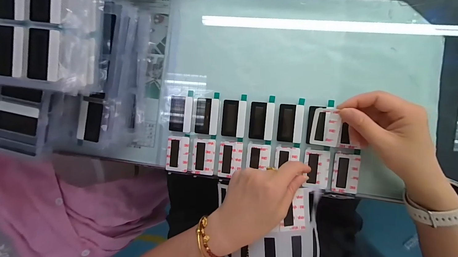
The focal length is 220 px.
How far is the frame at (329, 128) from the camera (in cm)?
29.0
